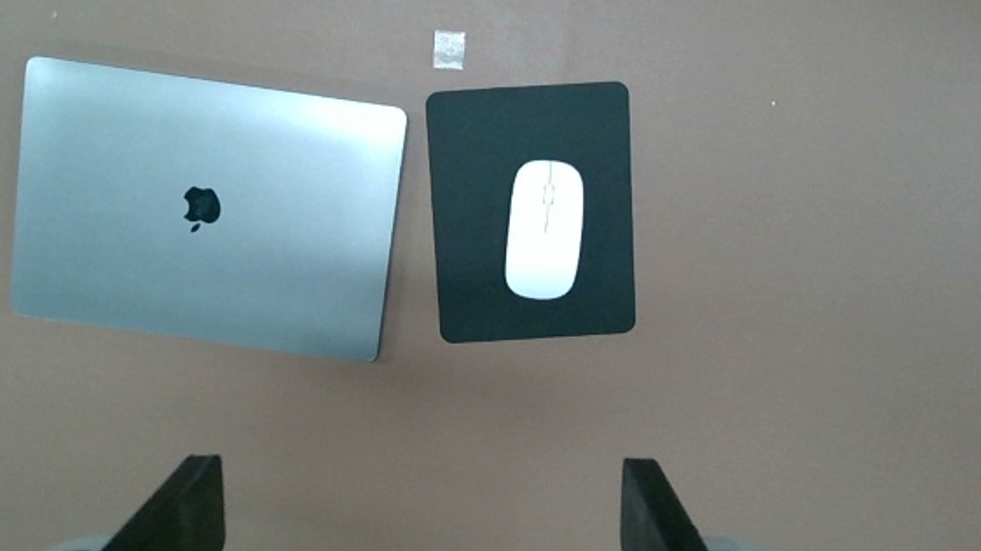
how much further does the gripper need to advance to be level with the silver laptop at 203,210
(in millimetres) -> 383 mm.
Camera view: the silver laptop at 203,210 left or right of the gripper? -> Left.
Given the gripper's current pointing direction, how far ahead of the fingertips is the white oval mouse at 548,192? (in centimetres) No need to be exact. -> 39 cm.
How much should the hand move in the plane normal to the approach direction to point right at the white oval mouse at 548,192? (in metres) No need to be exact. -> Right by 0.08 m; up by 0.05 m.
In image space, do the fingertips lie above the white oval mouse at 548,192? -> No.
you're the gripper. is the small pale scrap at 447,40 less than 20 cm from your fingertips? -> No.
